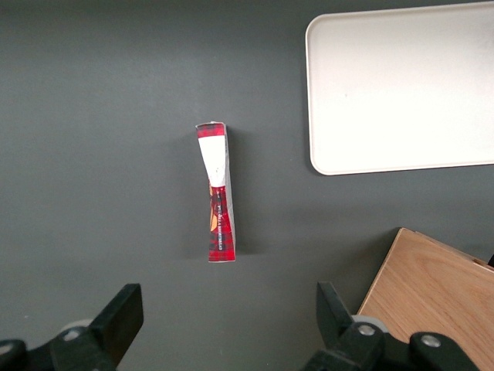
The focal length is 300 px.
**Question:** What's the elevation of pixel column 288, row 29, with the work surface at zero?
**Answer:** 0.0 centimetres

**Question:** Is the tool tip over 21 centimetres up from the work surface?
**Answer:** yes

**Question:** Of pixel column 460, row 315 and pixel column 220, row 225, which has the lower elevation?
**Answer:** pixel column 220, row 225

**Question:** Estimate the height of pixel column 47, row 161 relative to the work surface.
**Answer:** 0.0 centimetres

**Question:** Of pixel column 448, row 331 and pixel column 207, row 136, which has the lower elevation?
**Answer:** pixel column 207, row 136

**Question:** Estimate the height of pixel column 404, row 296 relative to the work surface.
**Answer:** 9.7 centimetres

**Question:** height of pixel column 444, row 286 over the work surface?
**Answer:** 14.9 centimetres

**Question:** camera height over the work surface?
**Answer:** 53.9 centimetres

